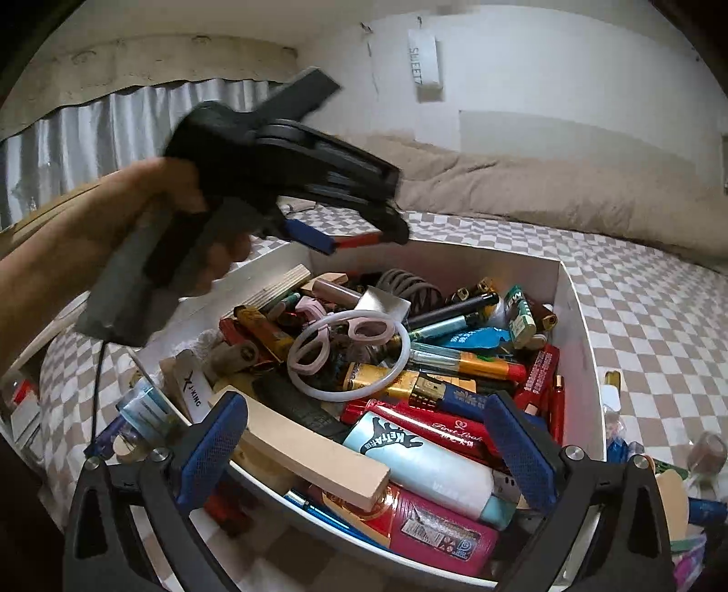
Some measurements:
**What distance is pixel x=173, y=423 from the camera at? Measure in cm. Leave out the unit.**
21.6

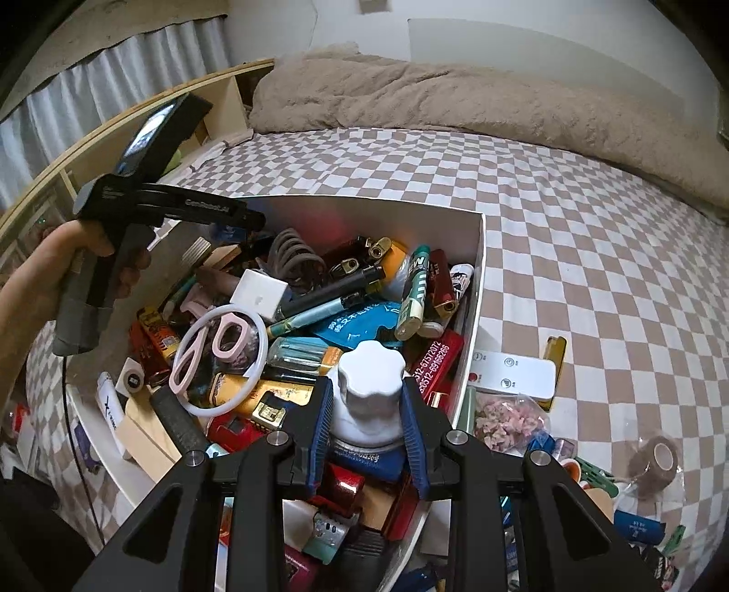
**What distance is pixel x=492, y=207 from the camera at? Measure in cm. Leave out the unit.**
38.1

